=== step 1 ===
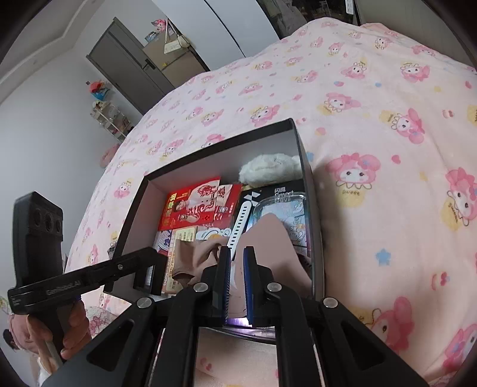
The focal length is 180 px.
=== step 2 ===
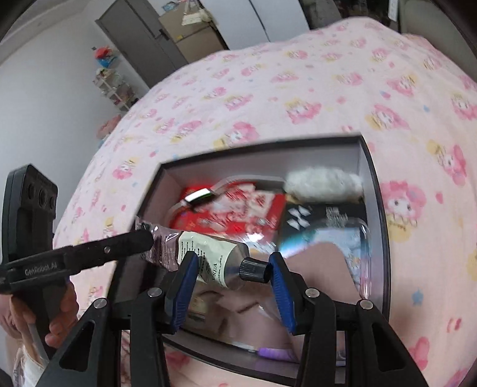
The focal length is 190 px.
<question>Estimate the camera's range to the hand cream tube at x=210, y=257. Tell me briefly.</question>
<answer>About 11.2 centimeters from the camera.</answer>
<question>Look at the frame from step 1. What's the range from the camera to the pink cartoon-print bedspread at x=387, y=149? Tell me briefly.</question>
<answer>That's 19.8 centimeters.</answer>
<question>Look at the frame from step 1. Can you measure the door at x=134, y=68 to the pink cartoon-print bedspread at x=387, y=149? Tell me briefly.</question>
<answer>Roughly 285.7 centimeters in a straight line.</answer>
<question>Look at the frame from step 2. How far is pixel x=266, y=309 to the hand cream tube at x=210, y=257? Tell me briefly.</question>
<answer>Roughly 9.3 centimeters.</answer>
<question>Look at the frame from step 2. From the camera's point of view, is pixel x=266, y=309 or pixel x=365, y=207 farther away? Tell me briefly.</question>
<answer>That would be pixel x=365, y=207.</answer>
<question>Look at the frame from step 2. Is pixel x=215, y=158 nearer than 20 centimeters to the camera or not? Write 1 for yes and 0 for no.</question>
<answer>0</answer>
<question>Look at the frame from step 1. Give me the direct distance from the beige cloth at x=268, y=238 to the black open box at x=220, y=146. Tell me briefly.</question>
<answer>Around 15.5 centimeters.</answer>
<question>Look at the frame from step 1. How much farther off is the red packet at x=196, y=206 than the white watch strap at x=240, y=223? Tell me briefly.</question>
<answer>Around 6.7 centimeters deeper.</answer>
